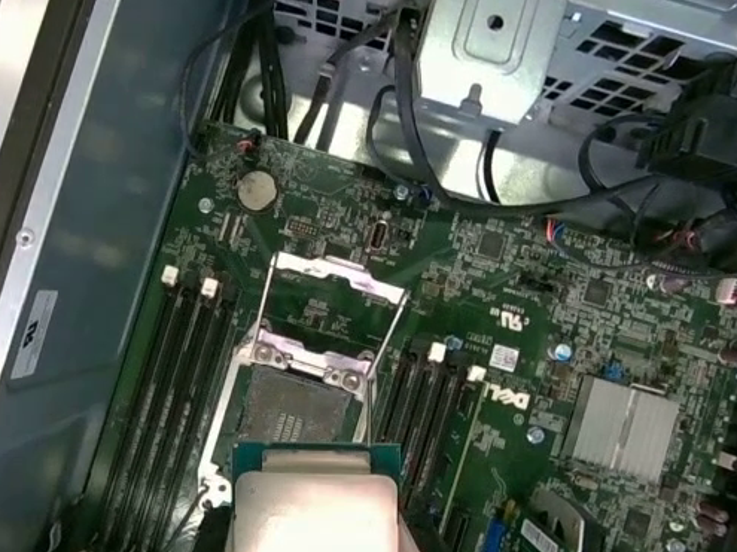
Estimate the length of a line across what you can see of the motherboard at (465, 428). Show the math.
Actual span ≈ 30.6 cm
Edge pixels: (132, 334), (712, 499)
Span in the image = √((712 - 132)² + (499 - 334)²) = 603 px
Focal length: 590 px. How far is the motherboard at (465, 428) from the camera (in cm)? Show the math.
Distance = focal length × actual span / span in the image = 590 × 30.6 / 603 = 29.9 cm
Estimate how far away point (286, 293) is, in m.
0.306
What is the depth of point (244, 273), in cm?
30.7
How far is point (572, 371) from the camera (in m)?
0.299
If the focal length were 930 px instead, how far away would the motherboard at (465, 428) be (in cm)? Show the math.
Distance = focal length × actual span / span in the image = 930 × 30.6 / 603 = 47.2 cm
